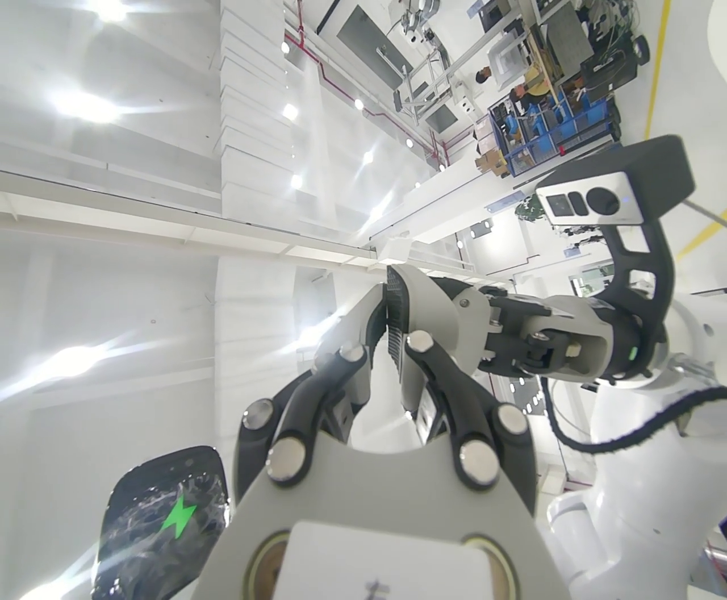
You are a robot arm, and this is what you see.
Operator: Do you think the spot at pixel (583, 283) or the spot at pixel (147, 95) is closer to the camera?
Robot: spot at pixel (147, 95)
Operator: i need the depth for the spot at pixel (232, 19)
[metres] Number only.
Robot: 3.51
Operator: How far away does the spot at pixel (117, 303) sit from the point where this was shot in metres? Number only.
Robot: 2.46
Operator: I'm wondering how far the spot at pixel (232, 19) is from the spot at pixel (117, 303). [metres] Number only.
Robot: 4.02
